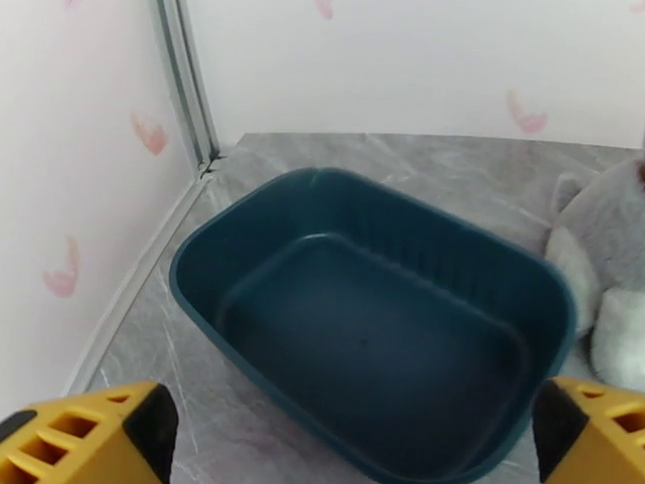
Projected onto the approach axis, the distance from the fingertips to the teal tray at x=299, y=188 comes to 25 cm.
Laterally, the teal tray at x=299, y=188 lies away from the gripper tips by 5 cm left.
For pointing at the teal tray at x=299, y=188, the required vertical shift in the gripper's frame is down.
